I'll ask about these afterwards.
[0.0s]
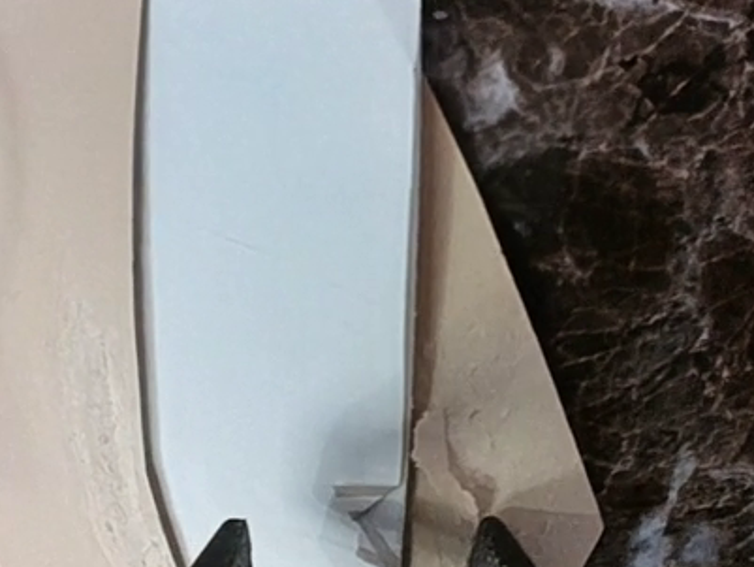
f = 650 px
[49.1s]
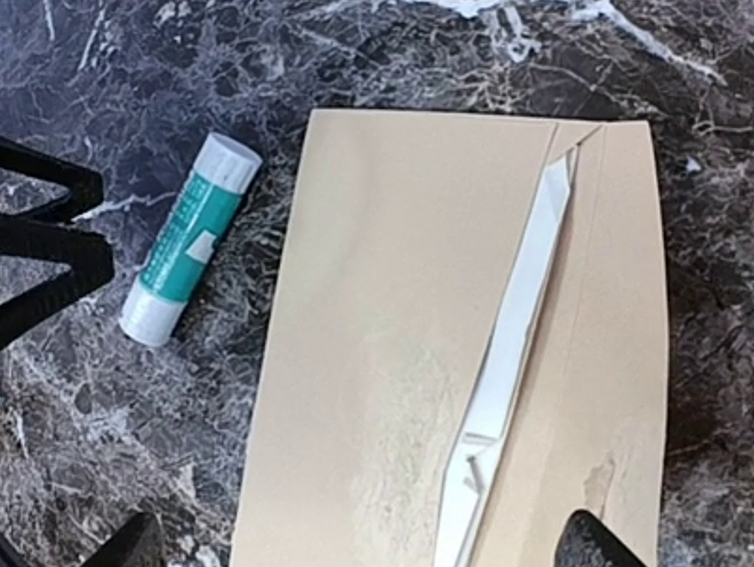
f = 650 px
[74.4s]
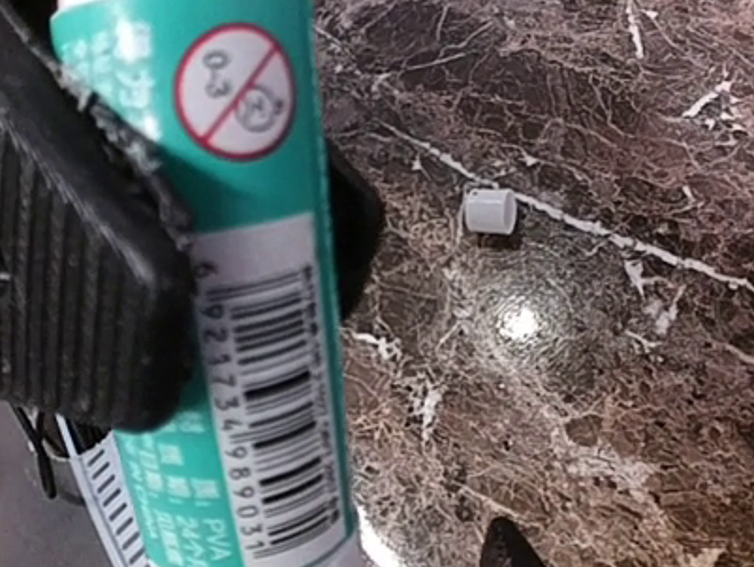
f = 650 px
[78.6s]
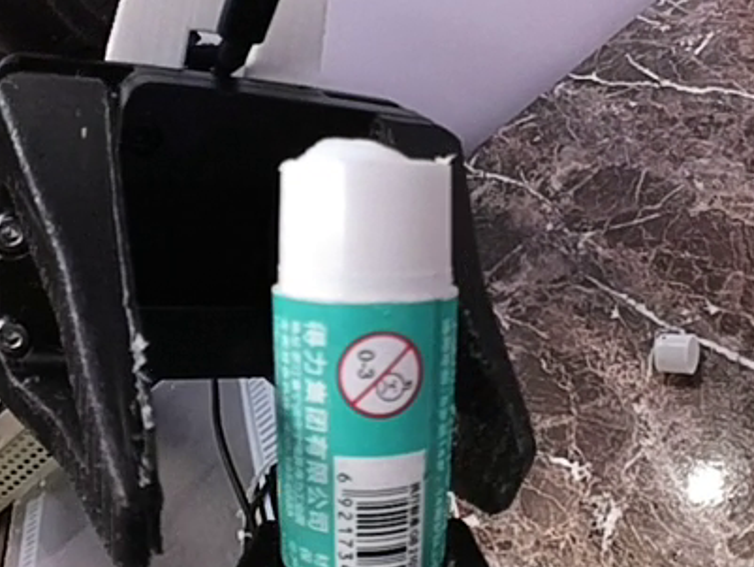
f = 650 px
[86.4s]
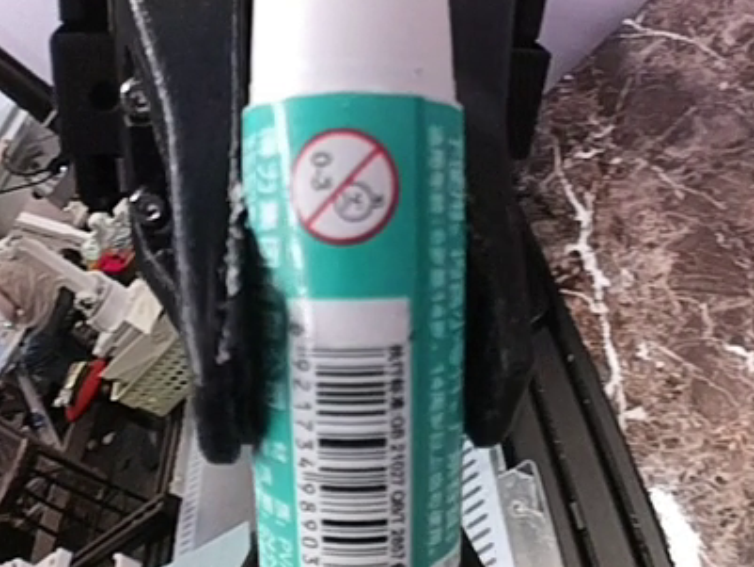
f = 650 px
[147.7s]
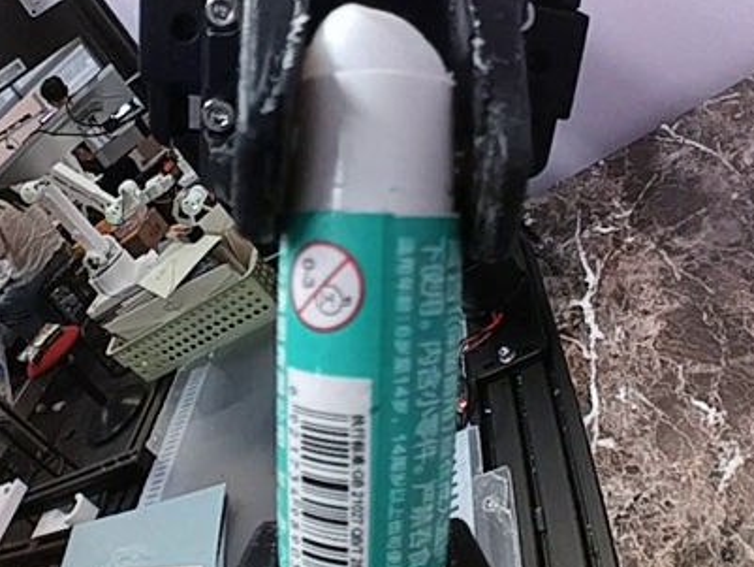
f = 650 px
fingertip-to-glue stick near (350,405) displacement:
left: 0 centimeters, up: 4 centimeters, back: 0 centimeters
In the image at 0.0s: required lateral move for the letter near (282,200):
left
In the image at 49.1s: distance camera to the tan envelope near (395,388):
20 centimeters
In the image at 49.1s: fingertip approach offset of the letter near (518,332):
9 centimeters
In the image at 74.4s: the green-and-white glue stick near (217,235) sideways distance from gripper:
left: 1 centimeter
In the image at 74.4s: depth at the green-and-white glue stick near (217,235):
5 centimeters
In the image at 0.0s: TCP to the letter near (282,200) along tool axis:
3 centimeters
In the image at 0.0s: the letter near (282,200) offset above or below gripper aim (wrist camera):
up: 5 centimeters
